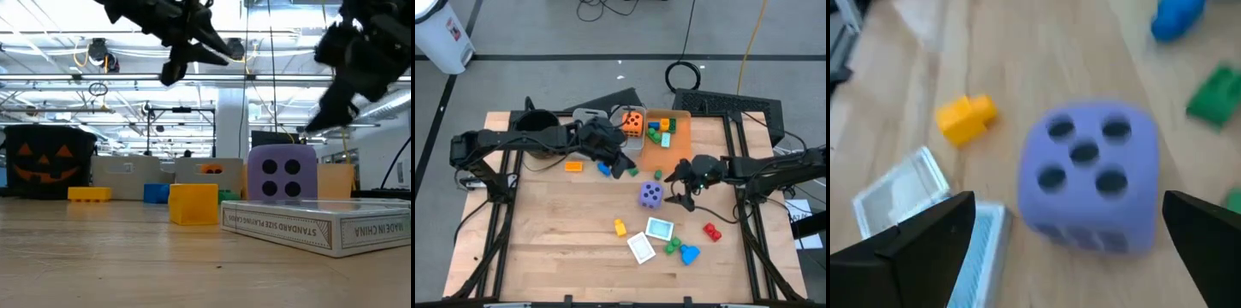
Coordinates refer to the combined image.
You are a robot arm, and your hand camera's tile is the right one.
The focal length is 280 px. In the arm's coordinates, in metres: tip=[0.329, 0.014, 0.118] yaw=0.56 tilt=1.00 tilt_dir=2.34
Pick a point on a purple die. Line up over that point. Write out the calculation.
Purple die: pixel (1088, 176)
Spot straight below the gripper: (1093, 247)
Error right in the picture ≈ 0.005 m
Error up in the picture ≈ 0.029 m
Picture right, in the arm's axes = (cos(yaw), sin(yaw)) = (cos(0.56), sin(0.56)) = (0.847, 0.531)
Picture up, in the arm's axes = (-sin(yaw), cos(yaw)) = (-0.531, 0.847)
Move = error right × picture right + error up × picture up = 0.005 × (0.847, 0.531) + 0.029 × (-0.531, 0.847) = (-0.011, 0.027) m
Target = tip + move = (0.329, 0.014) + (-0.011, 0.027) = (0.318, 0.041) m
Length of the move = √((-0.011)² + 0.027²) = 0.029 m
Lined up to begin with (within 0.02 m)? 0.029 ≥ 0.02, so no
